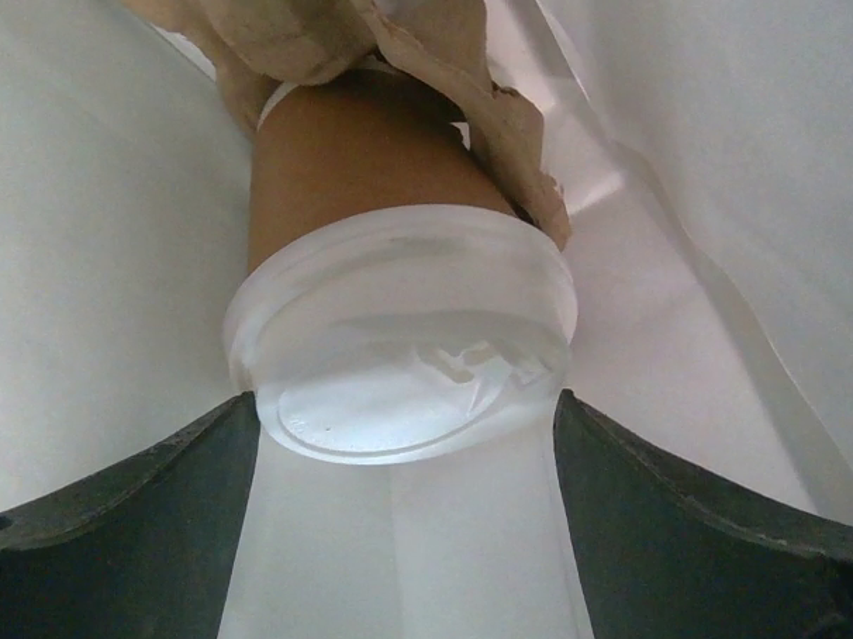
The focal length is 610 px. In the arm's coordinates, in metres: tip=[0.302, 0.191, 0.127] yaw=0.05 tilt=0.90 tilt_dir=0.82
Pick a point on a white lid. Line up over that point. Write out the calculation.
White lid: pixel (399, 327)
Going straight down, the gripper lands at: (404, 406)
Gap right in the picture ≈ -0.010 m
Gap up in the picture ≈ 0.025 m
Picture right, in the arm's axes = (cos(yaw), sin(yaw)) = (cos(0.05), sin(0.05)) = (0.999, 0.050)
Picture up, in the arm's axes = (-sin(yaw), cos(yaw)) = (-0.050, 0.999)
Move = gap right × picture right + gap up × picture up = -0.010 × (0.999, 0.050) + 0.025 × (-0.050, 0.999) = (-0.011, 0.024) m
Goal = tip + move = (0.302, 0.191) + (-0.011, 0.024) = (0.291, 0.215) m
Length of the move = √((-0.011)² + 0.024²) = 0.026 m
Lined up before the move (within 0.02 m)? 0.026 ≥ 0.02, so no
